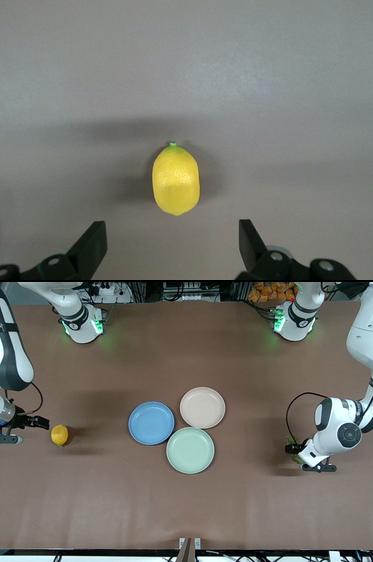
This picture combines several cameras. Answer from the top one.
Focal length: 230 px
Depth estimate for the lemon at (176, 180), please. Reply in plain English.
In camera coordinates, the lemon at (176, 180) has a depth of 26.5 cm.
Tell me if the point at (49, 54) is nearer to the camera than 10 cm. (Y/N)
N
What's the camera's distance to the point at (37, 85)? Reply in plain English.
The estimated depth of the point at (37, 85) from the camera is 30.1 cm.
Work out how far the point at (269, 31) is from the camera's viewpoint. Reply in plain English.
The scene depth at the point at (269, 31) is 28.6 cm.
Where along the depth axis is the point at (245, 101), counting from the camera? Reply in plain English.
The z-distance from the camera to the point at (245, 101) is 30.3 cm.
